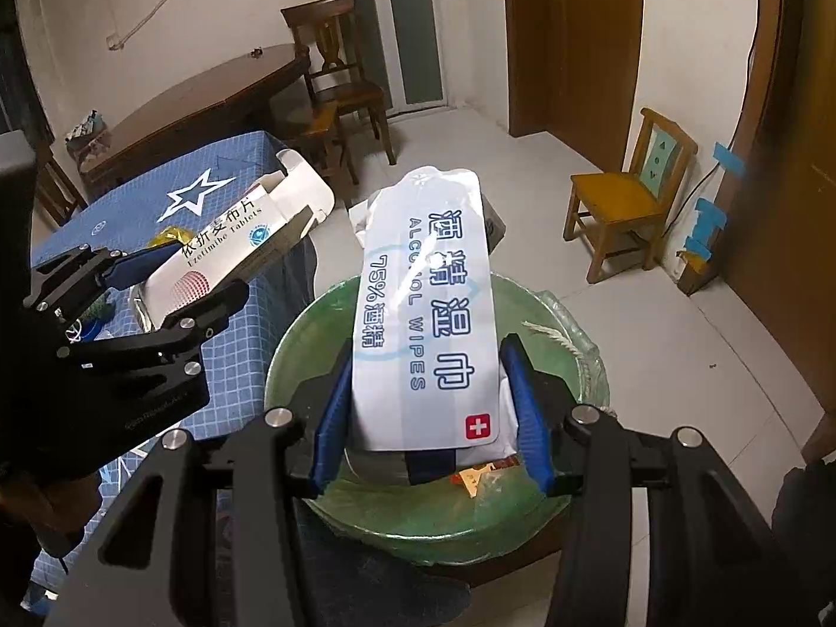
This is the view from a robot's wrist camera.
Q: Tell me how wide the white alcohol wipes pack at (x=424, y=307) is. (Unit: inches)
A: approximately 1.6 inches
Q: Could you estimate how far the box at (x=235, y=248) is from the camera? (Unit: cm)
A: approximately 17.0 centimeters
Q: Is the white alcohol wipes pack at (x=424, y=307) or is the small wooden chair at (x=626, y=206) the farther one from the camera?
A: the small wooden chair
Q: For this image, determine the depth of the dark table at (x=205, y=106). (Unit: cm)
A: approximately 88.8 centimeters
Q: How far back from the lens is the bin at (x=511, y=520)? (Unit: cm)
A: approximately 17.0 centimeters
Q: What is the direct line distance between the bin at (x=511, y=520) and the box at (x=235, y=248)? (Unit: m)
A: approximately 0.217 meters
